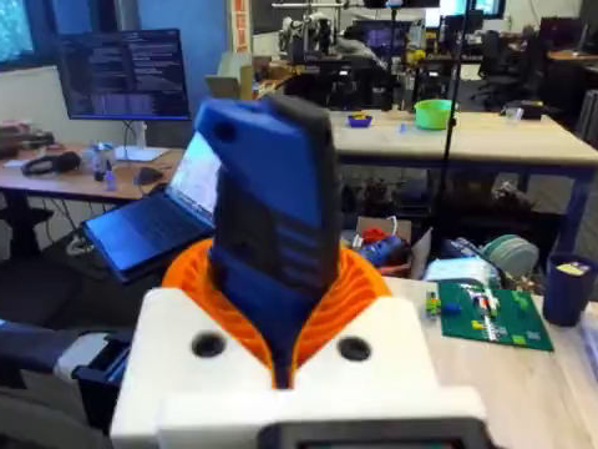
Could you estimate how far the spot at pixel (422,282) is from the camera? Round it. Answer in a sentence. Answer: Relative to the camera, the spot at pixel (422,282) sits at a depth of 3 feet.
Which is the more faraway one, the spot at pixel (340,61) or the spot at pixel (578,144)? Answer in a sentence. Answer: Given the spot at pixel (340,61) and the spot at pixel (578,144), the farther one from the lens is the spot at pixel (340,61).
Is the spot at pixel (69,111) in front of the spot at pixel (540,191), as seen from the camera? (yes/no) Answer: Yes
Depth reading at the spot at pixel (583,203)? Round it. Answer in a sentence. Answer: The spot at pixel (583,203) lies at roughly 7 feet from the camera.
